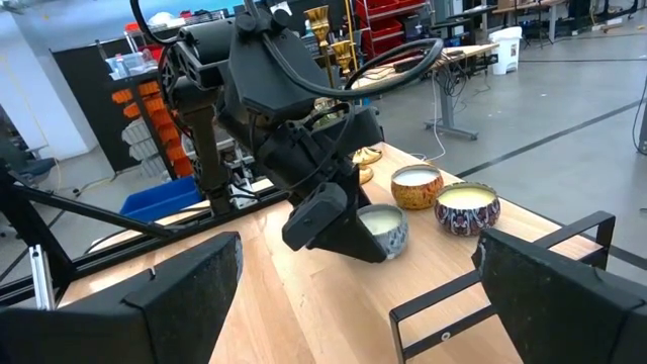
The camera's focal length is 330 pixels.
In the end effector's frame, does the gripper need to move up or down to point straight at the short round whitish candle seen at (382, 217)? down
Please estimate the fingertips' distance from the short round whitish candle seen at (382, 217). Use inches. about 10.4 inches
